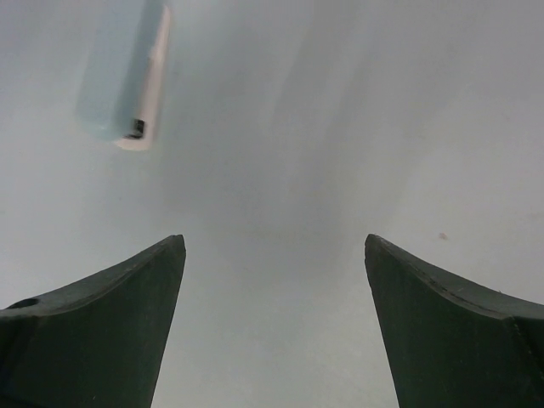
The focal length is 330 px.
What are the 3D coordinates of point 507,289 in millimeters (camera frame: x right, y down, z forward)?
(150, 54, 213)

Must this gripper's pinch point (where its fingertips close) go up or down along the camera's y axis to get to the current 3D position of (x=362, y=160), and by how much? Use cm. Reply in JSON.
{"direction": "up", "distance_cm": 4.8}

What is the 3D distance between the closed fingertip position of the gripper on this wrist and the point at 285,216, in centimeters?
8.1

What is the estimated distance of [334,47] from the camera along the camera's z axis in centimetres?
22.6

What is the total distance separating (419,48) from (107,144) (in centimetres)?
23.0

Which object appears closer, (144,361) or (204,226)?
(144,361)

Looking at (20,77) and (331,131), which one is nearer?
(331,131)

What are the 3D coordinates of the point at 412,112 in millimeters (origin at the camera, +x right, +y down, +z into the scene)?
(91, -62, 220)

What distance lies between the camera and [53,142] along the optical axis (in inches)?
9.84

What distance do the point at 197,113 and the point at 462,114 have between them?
18.0 centimetres

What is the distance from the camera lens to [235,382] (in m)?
0.233

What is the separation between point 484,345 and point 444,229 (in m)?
0.169

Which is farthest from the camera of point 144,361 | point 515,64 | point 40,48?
point 40,48

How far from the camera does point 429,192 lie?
218 millimetres

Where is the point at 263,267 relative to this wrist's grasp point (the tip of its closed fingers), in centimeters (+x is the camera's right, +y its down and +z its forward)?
(-0.7, 2.5, 8.1)

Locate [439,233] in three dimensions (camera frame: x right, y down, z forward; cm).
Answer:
(10.8, 1.8, 21.8)

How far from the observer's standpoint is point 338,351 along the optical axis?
0.737 ft

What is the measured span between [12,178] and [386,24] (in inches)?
11.73

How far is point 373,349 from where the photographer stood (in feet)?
0.729

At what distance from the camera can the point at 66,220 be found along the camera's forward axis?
0.816ft

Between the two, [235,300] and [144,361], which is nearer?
[144,361]

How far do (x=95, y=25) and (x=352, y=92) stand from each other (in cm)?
19.7

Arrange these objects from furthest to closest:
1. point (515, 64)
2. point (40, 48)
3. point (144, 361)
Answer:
point (40, 48) → point (515, 64) → point (144, 361)

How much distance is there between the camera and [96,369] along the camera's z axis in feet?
0.258

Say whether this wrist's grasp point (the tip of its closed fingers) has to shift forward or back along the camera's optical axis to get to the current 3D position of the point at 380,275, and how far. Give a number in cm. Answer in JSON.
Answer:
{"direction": "back", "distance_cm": 2.2}

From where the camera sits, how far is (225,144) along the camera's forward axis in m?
0.234
